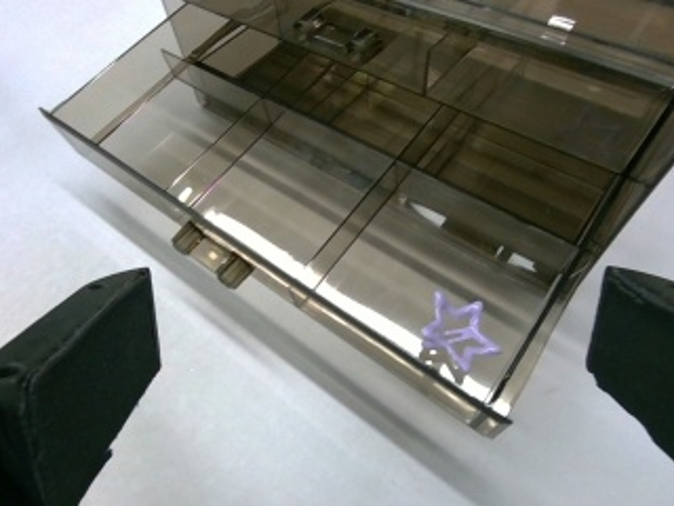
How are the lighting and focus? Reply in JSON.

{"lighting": "bright, with glare on the plastic", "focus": "slightly soft"}

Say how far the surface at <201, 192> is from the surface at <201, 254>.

0.085 meters.

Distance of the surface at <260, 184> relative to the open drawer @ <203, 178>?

0.034 meters.

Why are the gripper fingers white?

They aren't; they're black.

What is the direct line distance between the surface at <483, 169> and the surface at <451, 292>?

0.072 meters.

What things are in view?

A smoky see-through compartment drawer unit, a star-shaped outline, a pale surface and two dark gripper fingers.

